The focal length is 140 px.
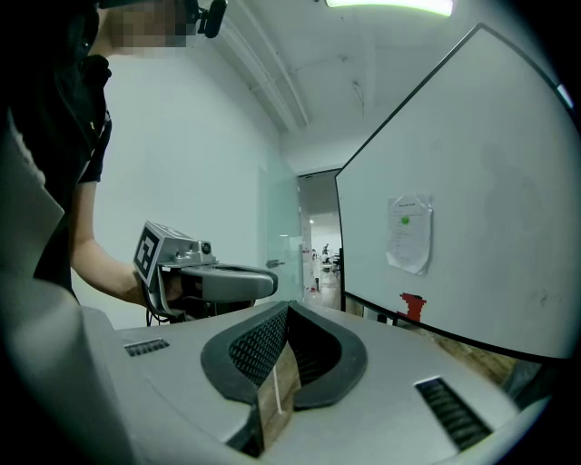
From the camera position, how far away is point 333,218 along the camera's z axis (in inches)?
125.15

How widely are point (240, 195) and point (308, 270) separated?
5.375 feet

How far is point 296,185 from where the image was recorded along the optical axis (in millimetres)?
2171

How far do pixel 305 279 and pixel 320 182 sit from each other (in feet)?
7.283

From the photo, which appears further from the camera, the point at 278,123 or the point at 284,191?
the point at 278,123

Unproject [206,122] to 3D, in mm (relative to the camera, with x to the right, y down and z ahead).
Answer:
(-774, -1001, 945)

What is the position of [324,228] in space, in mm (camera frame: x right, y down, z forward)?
(808, -60, 3222)

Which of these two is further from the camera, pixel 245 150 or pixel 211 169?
pixel 245 150

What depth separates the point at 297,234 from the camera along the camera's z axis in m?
2.019

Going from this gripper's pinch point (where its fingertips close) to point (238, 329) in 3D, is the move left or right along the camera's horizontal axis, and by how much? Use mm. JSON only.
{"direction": "left", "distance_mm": 21}

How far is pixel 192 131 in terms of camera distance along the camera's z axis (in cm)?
83.3

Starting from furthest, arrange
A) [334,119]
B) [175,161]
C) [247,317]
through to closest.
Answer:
[334,119] > [175,161] > [247,317]

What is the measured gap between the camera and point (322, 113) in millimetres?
2192

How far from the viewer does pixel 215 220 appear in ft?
3.383

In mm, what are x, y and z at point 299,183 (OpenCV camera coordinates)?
(142, -802, 2261)

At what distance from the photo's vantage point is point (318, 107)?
205.5 centimetres

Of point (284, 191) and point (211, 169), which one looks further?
point (284, 191)

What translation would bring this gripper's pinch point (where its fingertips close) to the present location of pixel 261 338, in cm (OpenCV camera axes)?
(-1.1, 1.3, -3.6)

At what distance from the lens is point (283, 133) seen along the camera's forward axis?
247.0cm

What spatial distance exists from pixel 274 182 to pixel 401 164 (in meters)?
1.436

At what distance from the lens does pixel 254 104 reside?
169.9cm

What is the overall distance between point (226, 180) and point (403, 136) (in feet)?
4.304

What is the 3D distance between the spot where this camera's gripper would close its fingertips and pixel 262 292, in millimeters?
24

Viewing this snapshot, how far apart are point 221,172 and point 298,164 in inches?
57.55

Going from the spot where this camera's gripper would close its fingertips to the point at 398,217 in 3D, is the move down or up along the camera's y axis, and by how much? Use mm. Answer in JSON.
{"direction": "up", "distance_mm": 109}

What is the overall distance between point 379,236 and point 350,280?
373mm

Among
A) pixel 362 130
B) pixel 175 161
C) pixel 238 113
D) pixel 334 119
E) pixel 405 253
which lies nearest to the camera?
pixel 405 253
